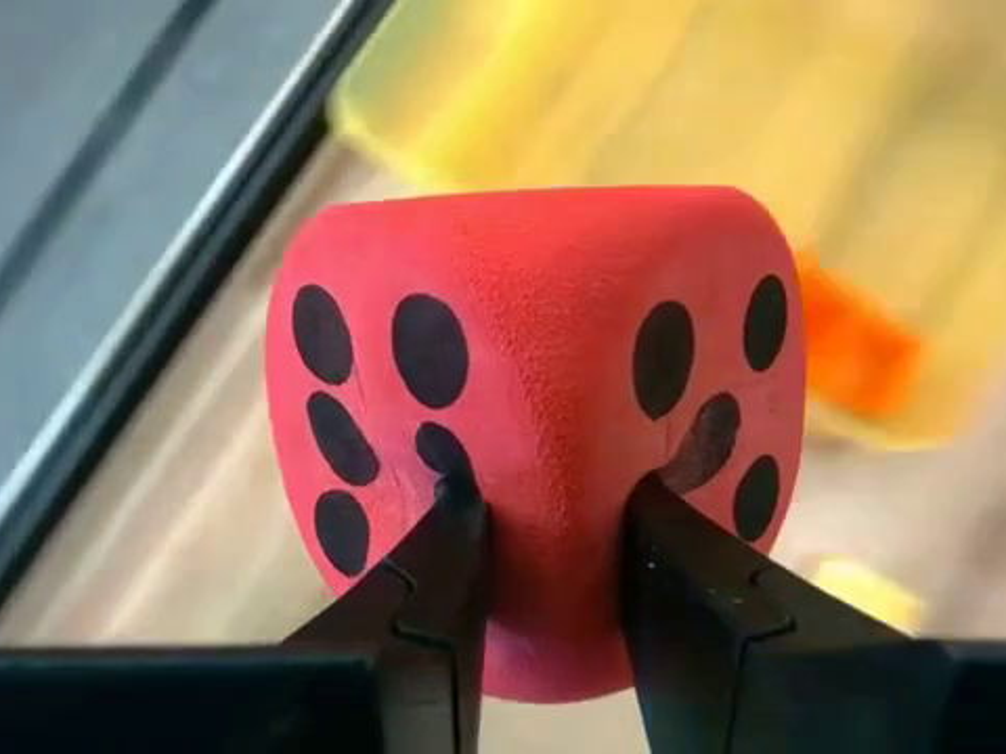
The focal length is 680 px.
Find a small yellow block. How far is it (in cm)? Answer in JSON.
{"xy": [845, 577], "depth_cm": 25.4}
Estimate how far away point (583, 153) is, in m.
0.318
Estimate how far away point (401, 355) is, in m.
0.100
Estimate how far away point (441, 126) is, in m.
0.336
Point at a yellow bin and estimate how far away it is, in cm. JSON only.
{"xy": [925, 122], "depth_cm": 28.8}
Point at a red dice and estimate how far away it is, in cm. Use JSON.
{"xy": [533, 342], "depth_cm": 8.5}
